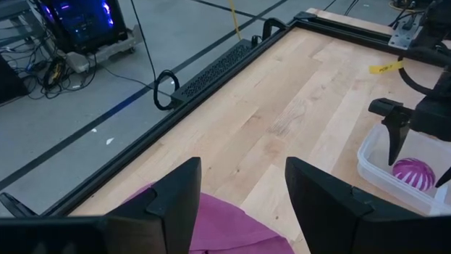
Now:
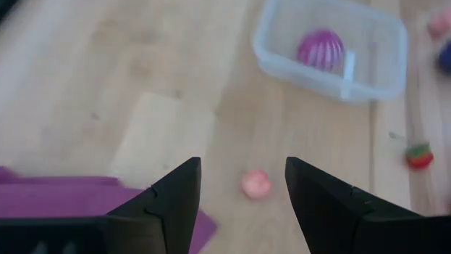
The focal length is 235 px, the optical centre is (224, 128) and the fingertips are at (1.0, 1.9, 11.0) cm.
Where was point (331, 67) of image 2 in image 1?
[422, 188]
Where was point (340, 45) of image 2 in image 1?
[432, 176]
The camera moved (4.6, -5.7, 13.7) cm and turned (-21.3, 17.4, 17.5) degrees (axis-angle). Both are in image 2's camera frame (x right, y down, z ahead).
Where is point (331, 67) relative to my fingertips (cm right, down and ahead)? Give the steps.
Same point in image 1: (422, 188)
Lens distortion: small
Corrected for the turn = (422, 188) rotated by (21.3, -17.4, -17.5) degrees = (320, 55)
Disparity in y = 55 - 67 = -12 px
Pixels from centre = 55 - 128 = -73 px
Depth = (focal length * move down - pixels from centre * move ahead) / disparity = (235 * (-5.7) - (-73) * 13.7) / (-12) = (-1339.5 - (-1000.1)) / (-12) = -339.4 / (-12) = 28.3 cm
Right of the camera = (x - centre x) * depth / focal length = (331 - 224) * 28.3 / 235 = 12.9 cm
Down from the camera = (y - centre y) * depth / focal length = (67 - 128) * 28.3 / 235 = -7.3 cm
From the fingertips = (right, down, depth) - fingertips = (12.9, -7.3, 28.3) - (1.0, 1.9, 11.0) = (11.9, -9.2, 17.3) cm
Between the fingers? no
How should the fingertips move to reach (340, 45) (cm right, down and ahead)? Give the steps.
Same point in image 1: (432, 176)
Lens distortion: small, but the point shifts too little to triangulate reliably
Depth: about 28.0 cm
Right of the camera: about 14.0 cm
Down from the camera: about -10.0 cm
From the fingertips = (right, down, depth) - fingertips = (14.0, -10.0, 28.0) - (1.0, 1.9, 11.0) = (13.0, -11.9, 17.0) cm
Between the fingers? no
